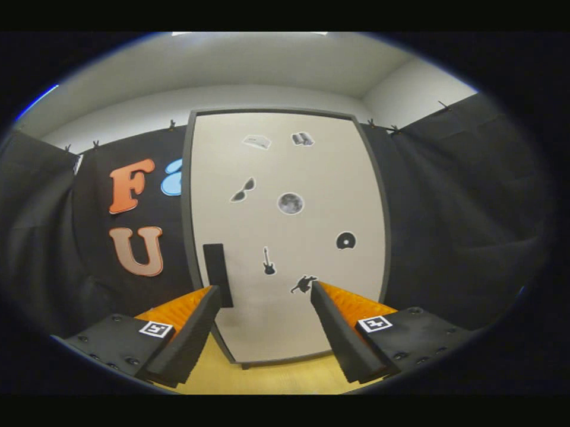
Which is closer: the surface at (x=373, y=170), the surface at (x=229, y=299)?
the surface at (x=229, y=299)

What depth does the camera see the surface at (x=271, y=130) at in centimetres?
37.0 cm

Roughly how far is the surface at (x=373, y=170) from the surface at (x=196, y=181) in the actual scene in centimetres?
37.5 cm

Depth of the surface at (x=196, y=181) from the viewer in centimetres?
31.8 cm

Along the viewing direction, how far away is the surface at (x=147, y=316) in centimetres?
7.6 cm

